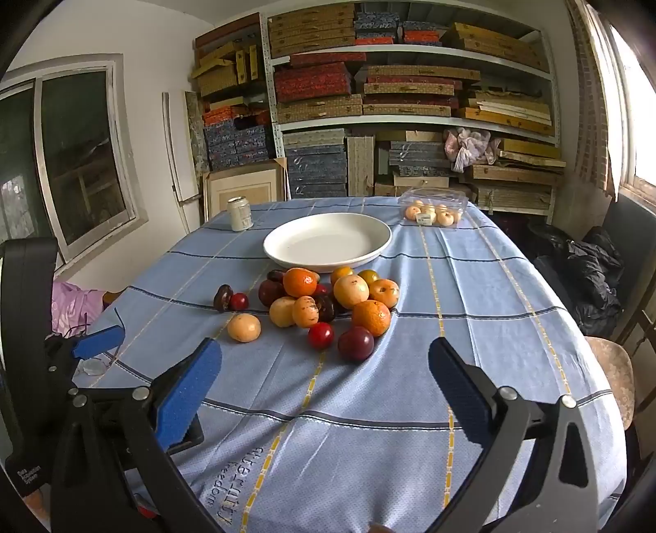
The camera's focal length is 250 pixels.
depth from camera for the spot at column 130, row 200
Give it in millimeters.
1171 millimeters

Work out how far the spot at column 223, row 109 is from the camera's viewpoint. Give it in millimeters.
1455 millimeters

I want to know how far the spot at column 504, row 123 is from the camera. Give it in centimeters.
98.9 centimeters

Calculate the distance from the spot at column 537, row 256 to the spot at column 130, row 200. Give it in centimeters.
268.1 centimeters

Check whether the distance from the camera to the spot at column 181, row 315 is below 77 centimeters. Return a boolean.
true

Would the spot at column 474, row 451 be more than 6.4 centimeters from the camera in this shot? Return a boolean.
true

